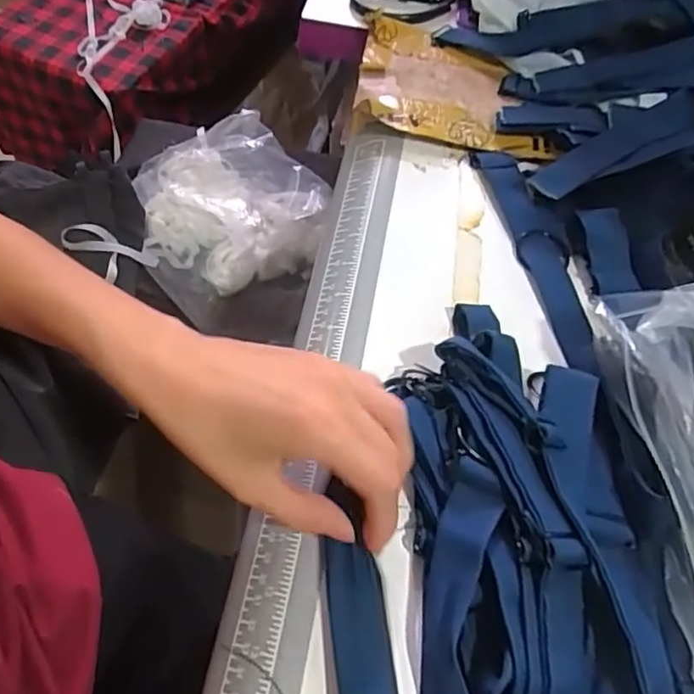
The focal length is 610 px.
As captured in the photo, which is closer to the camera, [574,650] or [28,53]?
[574,650]

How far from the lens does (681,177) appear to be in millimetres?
443

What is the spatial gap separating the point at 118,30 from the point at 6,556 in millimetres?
879

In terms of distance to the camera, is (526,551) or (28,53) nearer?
(526,551)

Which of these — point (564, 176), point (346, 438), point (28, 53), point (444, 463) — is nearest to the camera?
point (346, 438)

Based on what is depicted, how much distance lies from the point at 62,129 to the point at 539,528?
1.037 metres

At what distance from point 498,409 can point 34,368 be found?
0.389m

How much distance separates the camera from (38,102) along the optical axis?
95.5 cm

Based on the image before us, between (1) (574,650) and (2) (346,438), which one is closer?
(2) (346,438)

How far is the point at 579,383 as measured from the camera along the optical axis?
0.364 meters

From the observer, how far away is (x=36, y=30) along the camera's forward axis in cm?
91.9

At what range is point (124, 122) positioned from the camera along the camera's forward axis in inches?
35.56

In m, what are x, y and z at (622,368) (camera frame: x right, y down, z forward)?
(0.141, 0.008, 0.362)

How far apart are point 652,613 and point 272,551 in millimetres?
177

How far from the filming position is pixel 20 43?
890 millimetres

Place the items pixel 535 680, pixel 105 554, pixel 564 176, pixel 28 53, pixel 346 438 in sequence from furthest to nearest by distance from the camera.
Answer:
pixel 28 53 → pixel 105 554 → pixel 564 176 → pixel 535 680 → pixel 346 438

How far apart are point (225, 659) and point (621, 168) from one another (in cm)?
38.8

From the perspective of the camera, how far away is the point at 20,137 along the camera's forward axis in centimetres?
105.5

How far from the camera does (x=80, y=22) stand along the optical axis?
93.6cm

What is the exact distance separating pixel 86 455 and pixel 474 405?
0.390 meters

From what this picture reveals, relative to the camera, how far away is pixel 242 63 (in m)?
1.109

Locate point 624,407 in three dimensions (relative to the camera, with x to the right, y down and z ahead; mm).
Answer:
(139, 28, 358)

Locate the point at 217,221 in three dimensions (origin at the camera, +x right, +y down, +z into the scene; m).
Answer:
(-0.158, -0.151, 0.698)
